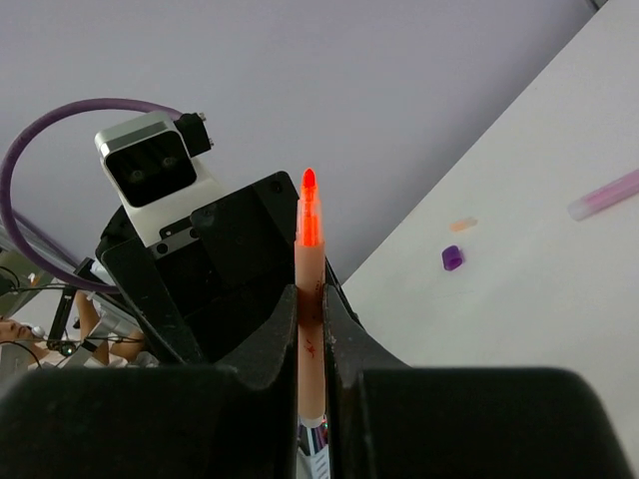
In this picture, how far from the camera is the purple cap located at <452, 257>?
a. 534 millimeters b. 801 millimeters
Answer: a
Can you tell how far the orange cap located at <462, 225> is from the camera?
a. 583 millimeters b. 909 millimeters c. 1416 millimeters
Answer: a
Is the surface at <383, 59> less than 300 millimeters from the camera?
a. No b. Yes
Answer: a
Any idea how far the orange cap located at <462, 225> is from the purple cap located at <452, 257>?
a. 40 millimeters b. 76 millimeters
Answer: b
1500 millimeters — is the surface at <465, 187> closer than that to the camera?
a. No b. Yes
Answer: b
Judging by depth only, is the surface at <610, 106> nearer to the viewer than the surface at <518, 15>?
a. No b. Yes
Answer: b
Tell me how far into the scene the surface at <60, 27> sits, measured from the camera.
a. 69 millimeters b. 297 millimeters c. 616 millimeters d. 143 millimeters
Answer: c
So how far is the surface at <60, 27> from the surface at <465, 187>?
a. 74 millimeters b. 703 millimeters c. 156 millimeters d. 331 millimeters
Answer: b
